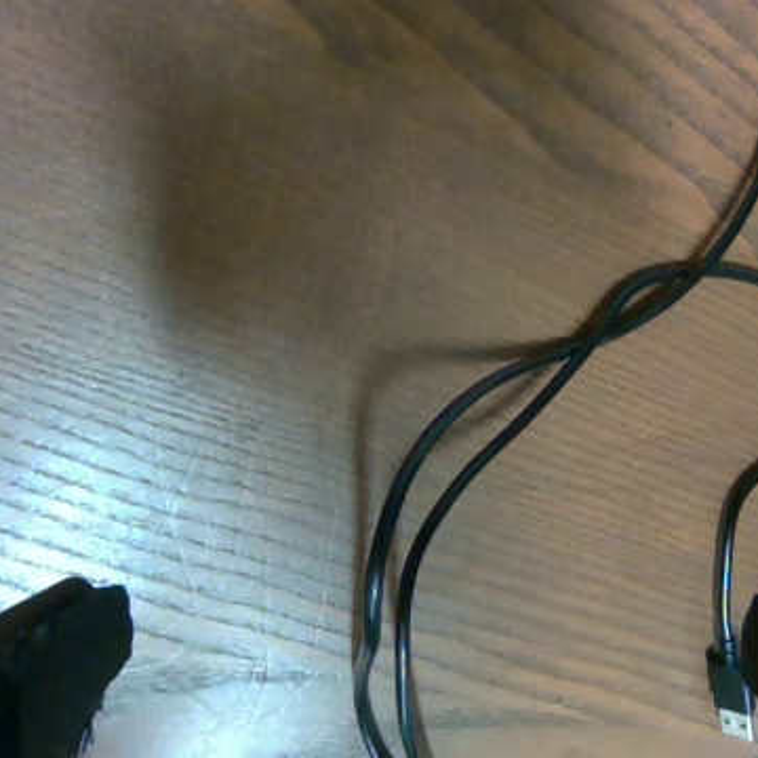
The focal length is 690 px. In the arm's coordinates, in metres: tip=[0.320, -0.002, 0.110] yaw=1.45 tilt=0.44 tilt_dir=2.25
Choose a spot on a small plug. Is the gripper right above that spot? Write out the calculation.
Small plug: at (727, 712)
Spot straight below the gripper: (315, 434)
Error right in the picture: about 0.159 m
Error up in the picture: about -0.122 m
Picture right, in the arm's axes = (cos(yaw), sin(yaw)) = (cos(1.45), sin(1.45)) = (0.121, 0.993)
Picture up, in the arm's axes = (-sin(yaw), cos(yaw)) = (-0.993, 0.121)
Move = error right * picture right + error up * picture up = 0.159 * (0.121, 0.993) + (-0.122) * (-0.993, 0.121) = (0.140, 0.143) m
New position = tip + move = (0.320, -0.002) + (0.140, 0.143) = (0.460, 0.141) m
Length of the move = sqrt(0.140^2 + 0.143^2) = 0.200 m
Lined up (within 0.02 m)? 0.200 >= 0.02, so no
